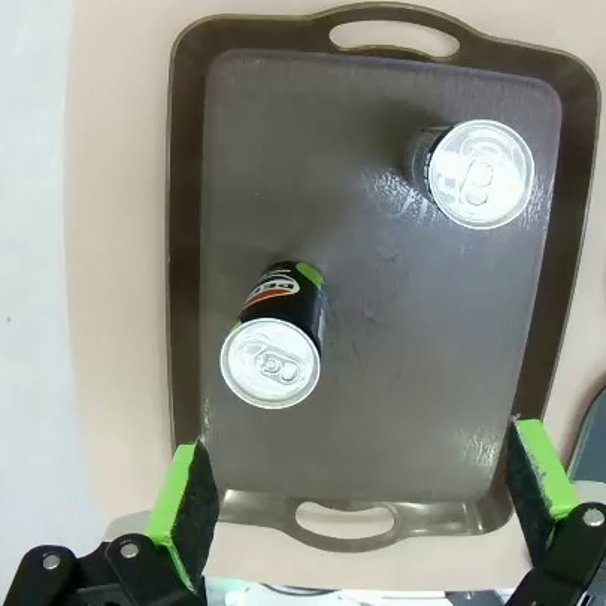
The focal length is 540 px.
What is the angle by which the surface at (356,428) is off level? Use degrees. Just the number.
0
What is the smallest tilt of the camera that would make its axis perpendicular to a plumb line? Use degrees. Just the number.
70
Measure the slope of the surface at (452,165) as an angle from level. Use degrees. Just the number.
2
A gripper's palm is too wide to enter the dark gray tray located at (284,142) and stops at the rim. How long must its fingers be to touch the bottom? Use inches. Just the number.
0.7
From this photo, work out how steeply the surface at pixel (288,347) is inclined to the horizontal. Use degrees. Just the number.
1
